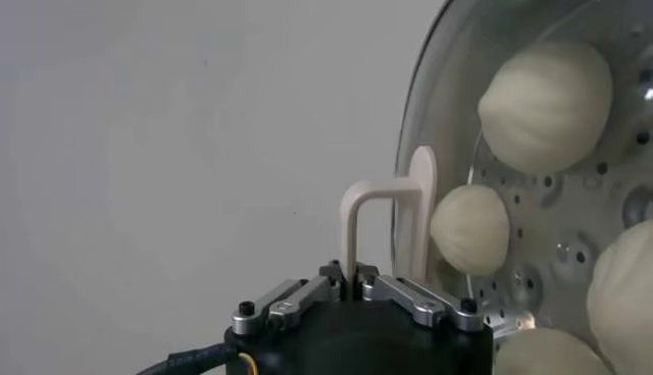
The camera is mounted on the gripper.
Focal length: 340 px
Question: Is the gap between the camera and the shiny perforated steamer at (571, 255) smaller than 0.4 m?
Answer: Yes

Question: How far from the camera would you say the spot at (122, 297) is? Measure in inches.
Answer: Approximately 22.5 in

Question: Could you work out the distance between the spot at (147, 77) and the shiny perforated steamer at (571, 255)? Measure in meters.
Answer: Approximately 0.550 m

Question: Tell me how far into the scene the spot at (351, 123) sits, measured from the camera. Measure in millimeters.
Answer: Approximately 526 mm

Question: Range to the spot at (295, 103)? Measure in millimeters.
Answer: Approximately 515 mm

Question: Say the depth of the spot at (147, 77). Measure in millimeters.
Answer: Approximately 497 mm

